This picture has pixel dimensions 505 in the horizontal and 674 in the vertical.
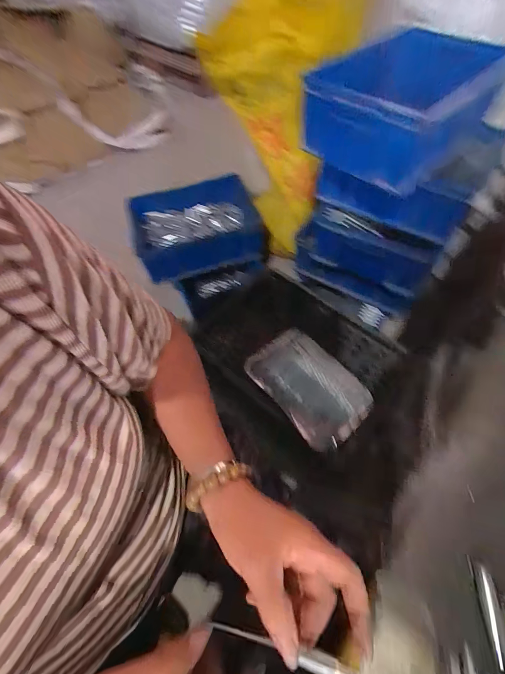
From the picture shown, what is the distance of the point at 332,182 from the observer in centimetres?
67.7

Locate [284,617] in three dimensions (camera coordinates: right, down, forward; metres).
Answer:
(0.023, 0.205, 0.219)

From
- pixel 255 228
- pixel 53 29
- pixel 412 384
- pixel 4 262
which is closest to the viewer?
pixel 4 262

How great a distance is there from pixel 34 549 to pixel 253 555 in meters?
0.161

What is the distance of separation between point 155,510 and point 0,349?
0.269 metres

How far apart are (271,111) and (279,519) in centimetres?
95.7

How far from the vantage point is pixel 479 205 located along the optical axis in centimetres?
72.3

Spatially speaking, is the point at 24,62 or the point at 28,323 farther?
the point at 24,62

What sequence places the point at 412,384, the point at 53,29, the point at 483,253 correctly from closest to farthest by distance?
the point at 412,384 < the point at 483,253 < the point at 53,29

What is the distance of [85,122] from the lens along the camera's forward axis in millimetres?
1813

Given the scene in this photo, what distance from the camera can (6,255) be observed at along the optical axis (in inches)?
6.75

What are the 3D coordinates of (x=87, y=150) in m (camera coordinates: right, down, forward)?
(-0.931, -1.053, 1.693)

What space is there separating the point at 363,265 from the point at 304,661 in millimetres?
768

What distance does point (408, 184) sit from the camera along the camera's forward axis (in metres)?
0.581

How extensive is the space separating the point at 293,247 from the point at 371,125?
56.0 centimetres

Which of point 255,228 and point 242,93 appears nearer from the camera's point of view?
point 242,93

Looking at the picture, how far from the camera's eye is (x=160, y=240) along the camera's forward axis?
1105 millimetres

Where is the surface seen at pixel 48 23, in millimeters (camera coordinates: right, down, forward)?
(-1247, -1914, 1832)

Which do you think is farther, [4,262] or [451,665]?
[451,665]

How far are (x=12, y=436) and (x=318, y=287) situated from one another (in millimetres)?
996

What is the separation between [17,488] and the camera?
203 mm

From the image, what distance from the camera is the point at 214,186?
42.89 inches

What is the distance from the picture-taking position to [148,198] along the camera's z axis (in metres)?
1.067
